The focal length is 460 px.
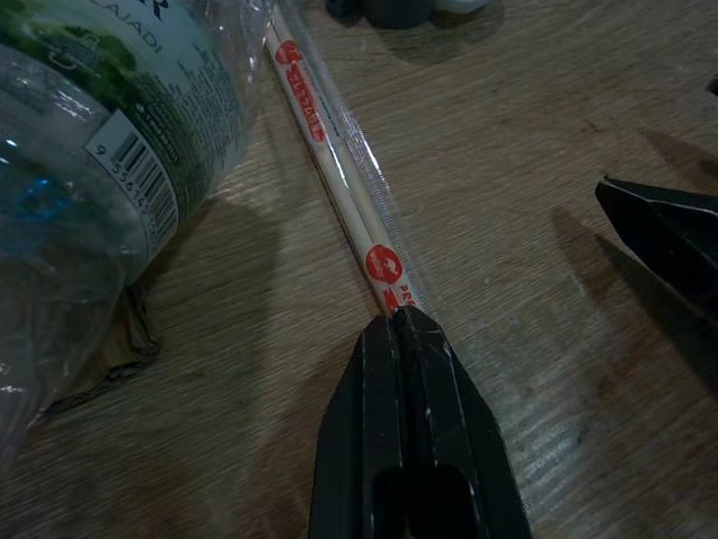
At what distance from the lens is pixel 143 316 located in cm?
11.0

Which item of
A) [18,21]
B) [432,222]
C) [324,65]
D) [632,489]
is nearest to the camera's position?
[18,21]

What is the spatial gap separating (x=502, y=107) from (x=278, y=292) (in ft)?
0.302

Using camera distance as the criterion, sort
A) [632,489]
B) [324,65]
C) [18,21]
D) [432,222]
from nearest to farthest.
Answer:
[18,21]
[632,489]
[432,222]
[324,65]

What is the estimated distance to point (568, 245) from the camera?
4.96 inches

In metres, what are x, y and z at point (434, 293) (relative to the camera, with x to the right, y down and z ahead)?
(0.020, 0.006, 0.118)

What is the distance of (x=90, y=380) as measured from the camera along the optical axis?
0.104 m

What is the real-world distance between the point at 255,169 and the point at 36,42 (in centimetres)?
6.5

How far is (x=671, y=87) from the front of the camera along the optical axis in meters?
0.153

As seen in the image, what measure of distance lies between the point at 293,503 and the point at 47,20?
97 mm

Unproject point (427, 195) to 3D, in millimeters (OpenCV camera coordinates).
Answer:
(20, -21, 130)

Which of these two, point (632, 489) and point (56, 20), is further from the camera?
point (632, 489)

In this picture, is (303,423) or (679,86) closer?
(303,423)

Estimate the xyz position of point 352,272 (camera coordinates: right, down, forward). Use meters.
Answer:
(-0.002, 0.001, 0.120)

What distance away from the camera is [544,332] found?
115 mm

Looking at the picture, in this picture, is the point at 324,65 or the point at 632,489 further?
the point at 324,65

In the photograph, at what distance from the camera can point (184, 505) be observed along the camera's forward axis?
0.095 m

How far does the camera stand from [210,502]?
0.095m

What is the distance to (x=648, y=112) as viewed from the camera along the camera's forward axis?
14.8 centimetres

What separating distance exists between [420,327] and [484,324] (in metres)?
0.025

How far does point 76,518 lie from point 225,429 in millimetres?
32

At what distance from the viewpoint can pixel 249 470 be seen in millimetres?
98

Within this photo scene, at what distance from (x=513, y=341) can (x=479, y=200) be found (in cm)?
4.1
